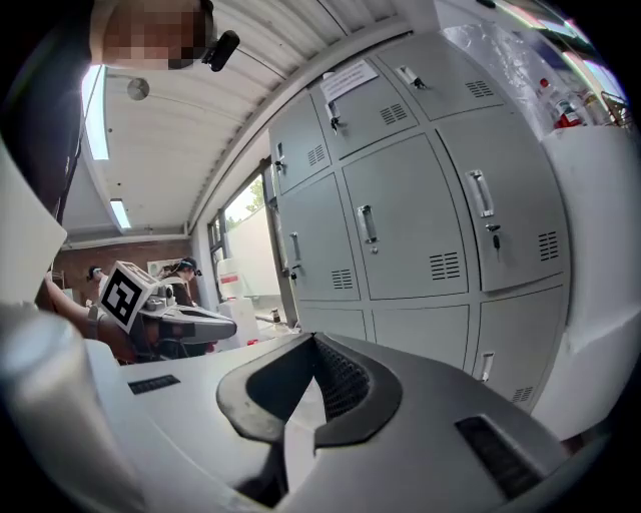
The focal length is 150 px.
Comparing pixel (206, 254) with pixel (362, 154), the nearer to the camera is pixel (362, 154).
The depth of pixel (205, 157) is 1704 mm.
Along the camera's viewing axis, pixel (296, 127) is 528 mm out.
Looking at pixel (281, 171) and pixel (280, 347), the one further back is pixel (281, 171).
